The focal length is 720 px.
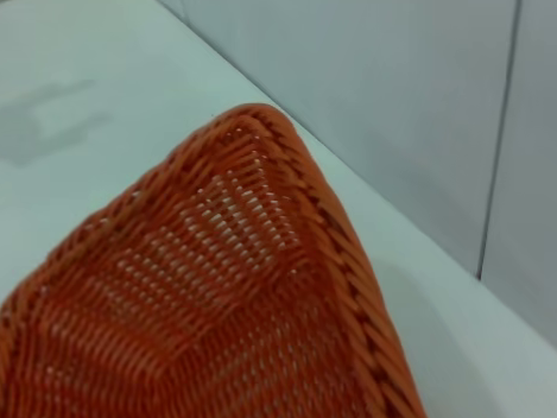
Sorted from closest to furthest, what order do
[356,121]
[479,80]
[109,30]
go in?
[479,80] < [356,121] < [109,30]

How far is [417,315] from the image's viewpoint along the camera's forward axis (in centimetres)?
43.4

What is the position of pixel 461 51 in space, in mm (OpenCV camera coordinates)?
(87, -75, 351)

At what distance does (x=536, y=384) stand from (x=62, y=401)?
0.256 m

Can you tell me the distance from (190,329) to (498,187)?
0.199 meters

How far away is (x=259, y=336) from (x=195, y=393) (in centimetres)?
5.0

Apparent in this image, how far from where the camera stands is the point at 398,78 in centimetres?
40.7

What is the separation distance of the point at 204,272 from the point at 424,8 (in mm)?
195

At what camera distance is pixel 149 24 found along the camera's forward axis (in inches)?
27.02

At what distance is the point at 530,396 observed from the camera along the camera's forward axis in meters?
0.394

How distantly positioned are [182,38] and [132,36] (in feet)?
0.171

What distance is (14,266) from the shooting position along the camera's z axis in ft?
1.608

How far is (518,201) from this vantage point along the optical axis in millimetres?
368

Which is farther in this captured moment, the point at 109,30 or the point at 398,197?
the point at 109,30

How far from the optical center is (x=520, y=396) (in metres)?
0.395

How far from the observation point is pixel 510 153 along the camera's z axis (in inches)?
14.04

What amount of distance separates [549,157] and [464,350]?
132 millimetres

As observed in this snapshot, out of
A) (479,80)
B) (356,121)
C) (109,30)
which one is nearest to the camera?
(479,80)

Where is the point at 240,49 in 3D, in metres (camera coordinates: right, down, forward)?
(-0.030, -0.127, 0.572)

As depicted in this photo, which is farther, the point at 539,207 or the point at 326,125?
the point at 326,125

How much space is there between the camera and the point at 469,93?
361 millimetres

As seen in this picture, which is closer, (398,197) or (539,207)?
(539,207)

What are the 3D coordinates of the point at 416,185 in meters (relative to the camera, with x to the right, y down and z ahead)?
(0.084, -0.014, 0.445)
